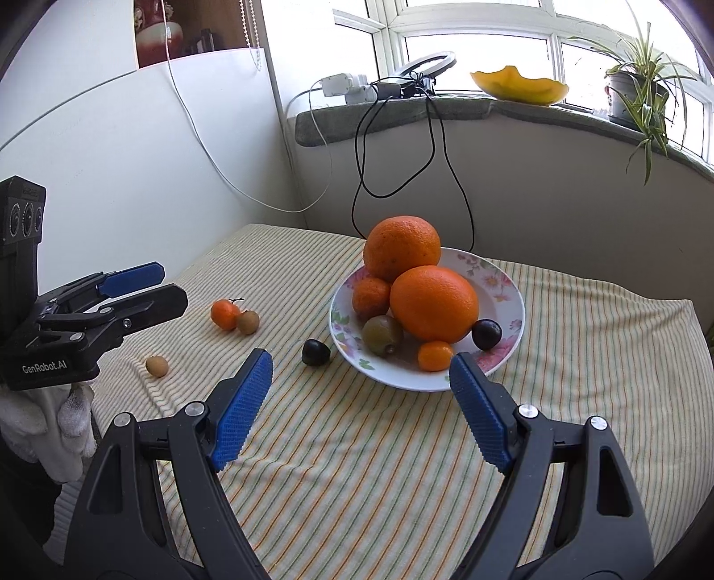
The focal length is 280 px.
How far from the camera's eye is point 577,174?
324 mm

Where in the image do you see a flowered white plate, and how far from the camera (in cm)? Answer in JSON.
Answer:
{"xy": [509, 286], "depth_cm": 23.6}

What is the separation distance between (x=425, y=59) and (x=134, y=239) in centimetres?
99.8

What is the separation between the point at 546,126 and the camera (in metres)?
0.311

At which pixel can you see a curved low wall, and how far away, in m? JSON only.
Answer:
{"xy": [536, 188], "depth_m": 0.383}

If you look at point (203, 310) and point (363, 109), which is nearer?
point (203, 310)

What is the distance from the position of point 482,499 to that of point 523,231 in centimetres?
45.8

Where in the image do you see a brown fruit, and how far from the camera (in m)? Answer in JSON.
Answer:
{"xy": [248, 322], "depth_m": 0.283}

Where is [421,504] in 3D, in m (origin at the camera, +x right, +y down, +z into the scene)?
(0.041, 0.144, 0.131)

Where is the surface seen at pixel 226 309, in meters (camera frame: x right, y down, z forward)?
(-0.152, 0.031, 0.288)

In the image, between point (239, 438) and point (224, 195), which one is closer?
point (239, 438)

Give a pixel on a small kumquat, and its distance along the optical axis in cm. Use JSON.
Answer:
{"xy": [435, 356], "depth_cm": 19.4}

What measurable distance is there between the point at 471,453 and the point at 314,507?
11.5cm

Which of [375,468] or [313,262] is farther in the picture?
[313,262]

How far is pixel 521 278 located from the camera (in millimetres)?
284

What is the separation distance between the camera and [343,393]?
0.710 ft

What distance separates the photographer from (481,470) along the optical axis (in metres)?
0.141

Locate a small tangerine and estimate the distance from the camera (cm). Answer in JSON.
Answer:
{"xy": [226, 313], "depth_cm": 28.6}

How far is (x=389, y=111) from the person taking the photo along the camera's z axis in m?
0.431

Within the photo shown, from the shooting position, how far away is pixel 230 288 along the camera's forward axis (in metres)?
0.365

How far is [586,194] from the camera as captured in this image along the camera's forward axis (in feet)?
1.090

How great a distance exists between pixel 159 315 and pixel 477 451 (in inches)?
8.55

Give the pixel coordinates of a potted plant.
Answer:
(634, 89)
